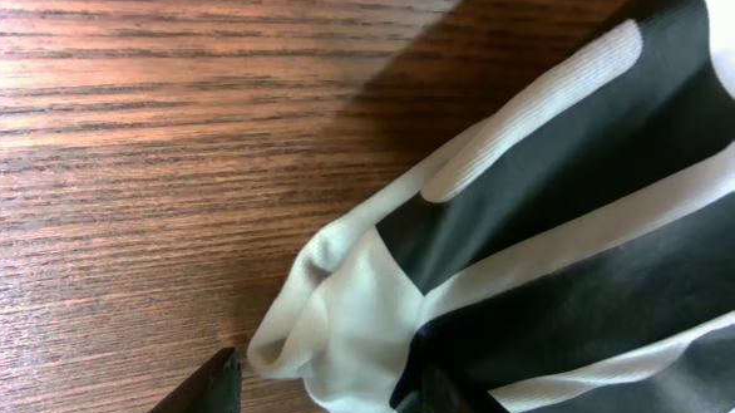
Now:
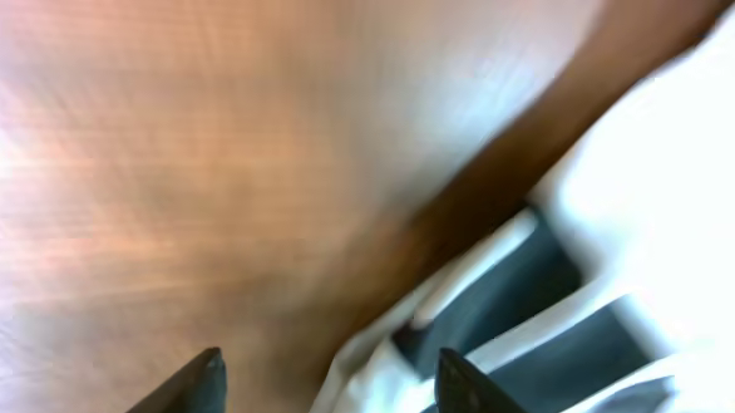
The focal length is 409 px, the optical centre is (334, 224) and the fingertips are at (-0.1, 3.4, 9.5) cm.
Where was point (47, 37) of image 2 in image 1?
out of view
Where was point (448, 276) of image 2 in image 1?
[474, 139]
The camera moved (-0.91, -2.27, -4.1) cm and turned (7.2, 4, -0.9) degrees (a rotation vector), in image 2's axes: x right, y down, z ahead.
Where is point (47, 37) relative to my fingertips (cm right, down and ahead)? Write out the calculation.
Same point in image 1: out of view, so can't triangulate
Estimated depth: about 8.5 cm
Right of the camera = (x - centre x) * depth / focal length = (47 - 334) * 8.5 / 409 = -6.0 cm
Down from the camera = (y - centre y) * depth / focal length = (37 - 224) * 8.5 / 409 = -3.9 cm
From the fingertips = (right, down, depth) - fingertips = (-6.0, -3.9, 8.5) - (-0.1, 3.4, 9.5) = (-5.9, -7.3, -1.0) cm
Between the fingers? no
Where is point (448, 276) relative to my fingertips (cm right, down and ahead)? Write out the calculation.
Same point in image 1: (474, 139)
Lens distortion: small
With the camera's turn undone = (474, 139) rotated by (-7.2, -4, 0.9) degrees = (442, 195)
Disparity in y = 195 - 276 = -81 px
Pixels from centre = 195 - 224 = -29 px
Depth = (focal length * move down - pixels from centre * move ahead) / disparity = (409 * (-2.27) - (-29) * (-4.1)) / (-81) = (-928.43 - 118.9) / (-81) = -1047.33 / (-81) = 12.9 cm
Right of the camera = (x - centre x) * depth / focal length = (448 - 334) * 12.9 / 409 = 3.6 cm
Down from the camera = (y - centre y) * depth / focal length = (276 - 224) * 12.9 / 409 = 1.6 cm
From the fingertips = (right, down, depth) - fingertips = (3.6, 1.6, 12.9) - (-0.1, 3.4, 9.5) = (3.7, -1.8, 3.4) cm
Between the fingers? no
